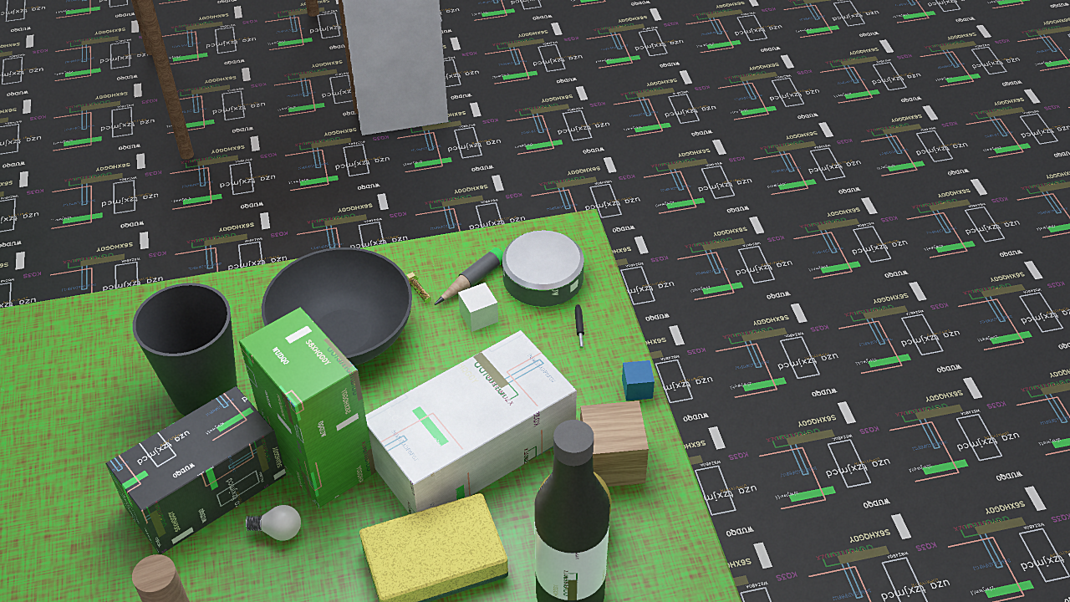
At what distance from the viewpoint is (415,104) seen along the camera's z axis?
278.0 centimetres

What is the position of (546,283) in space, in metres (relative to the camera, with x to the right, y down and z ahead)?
(0.011, -0.017, 1.343)

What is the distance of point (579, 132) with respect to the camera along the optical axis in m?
2.814

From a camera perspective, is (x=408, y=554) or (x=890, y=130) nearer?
(x=408, y=554)

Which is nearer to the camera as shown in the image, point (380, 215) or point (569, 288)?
point (569, 288)

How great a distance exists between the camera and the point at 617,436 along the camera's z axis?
1191 mm

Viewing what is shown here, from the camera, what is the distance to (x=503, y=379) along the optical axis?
4.000 ft

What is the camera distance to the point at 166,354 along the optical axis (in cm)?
118.4

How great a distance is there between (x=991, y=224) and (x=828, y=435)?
0.647 meters

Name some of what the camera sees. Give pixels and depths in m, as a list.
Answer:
- cup (186, 330): 1.276 m
- can (542, 268): 1.357 m

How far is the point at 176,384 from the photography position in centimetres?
122.4

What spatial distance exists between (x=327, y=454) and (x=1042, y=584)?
138.7 centimetres

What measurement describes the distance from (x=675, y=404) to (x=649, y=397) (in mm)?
1057

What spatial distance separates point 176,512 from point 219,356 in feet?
0.487

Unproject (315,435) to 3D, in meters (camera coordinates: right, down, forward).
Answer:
(-0.189, 0.115, 1.135)

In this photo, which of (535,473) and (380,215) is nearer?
(535,473)

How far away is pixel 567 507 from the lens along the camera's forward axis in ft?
3.321

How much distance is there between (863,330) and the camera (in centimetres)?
244.0
